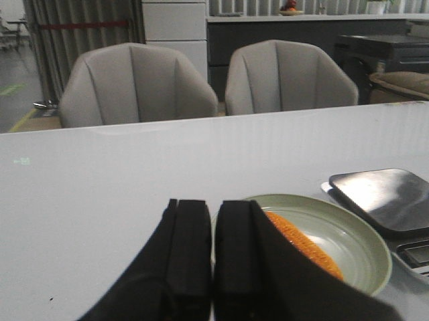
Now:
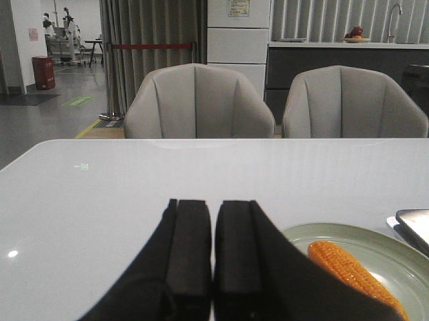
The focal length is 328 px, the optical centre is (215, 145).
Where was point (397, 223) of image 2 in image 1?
[331, 187]
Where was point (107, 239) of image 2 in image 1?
[49, 236]
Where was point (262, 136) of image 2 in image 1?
[206, 115]
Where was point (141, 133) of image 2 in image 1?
[80, 121]
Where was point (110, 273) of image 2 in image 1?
[56, 271]
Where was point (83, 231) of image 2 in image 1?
[22, 231]
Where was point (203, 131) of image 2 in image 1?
[146, 114]
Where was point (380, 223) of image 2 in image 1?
[316, 189]
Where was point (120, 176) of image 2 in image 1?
[59, 170]
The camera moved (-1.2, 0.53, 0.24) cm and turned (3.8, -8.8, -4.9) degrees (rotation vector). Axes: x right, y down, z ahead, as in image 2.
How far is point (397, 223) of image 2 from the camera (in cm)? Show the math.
Same point in image 1: (331, 187)
Lens distortion: small
Without the rotation = (331, 187) rotated by (-3.8, 8.8, 4.9) degrees = (388, 226)
Parallax in x = 388 - 397 = -9 px, too small to triangulate
Depth by eye ≈ 44.8 cm
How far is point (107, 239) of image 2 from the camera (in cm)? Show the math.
Same point in image 1: (49, 236)
Lens distortion: small
Without the rotation = (49, 236) rotated by (-3.8, 8.8, 4.9) degrees = (98, 241)
Parallax in x = 98 - 107 = -9 px, too small to triangulate
Depth by eye ≈ 45.2 cm
